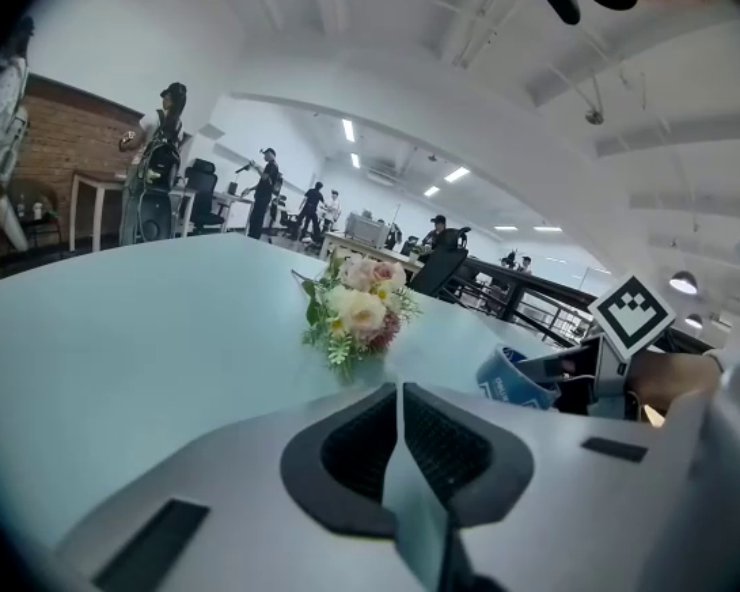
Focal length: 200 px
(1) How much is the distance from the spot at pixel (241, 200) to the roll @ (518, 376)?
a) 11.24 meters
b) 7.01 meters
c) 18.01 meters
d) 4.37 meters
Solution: d) 4.37 meters
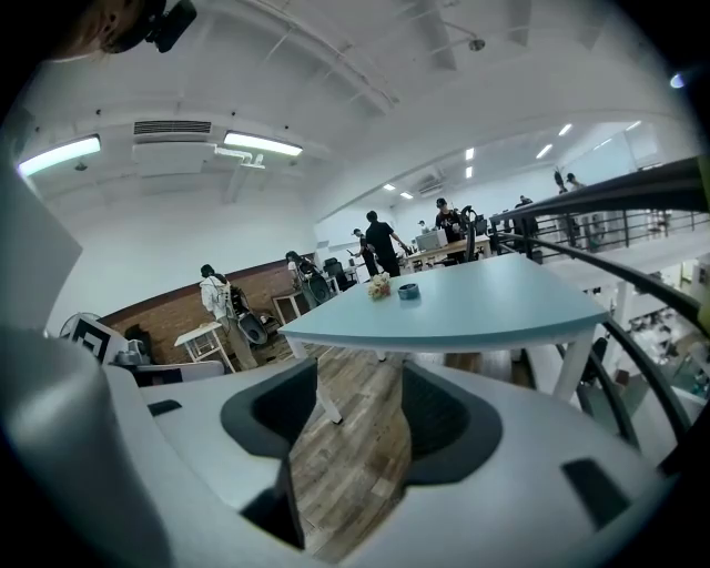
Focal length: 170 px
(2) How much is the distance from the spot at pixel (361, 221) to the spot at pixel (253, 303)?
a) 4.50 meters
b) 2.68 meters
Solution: a) 4.50 meters
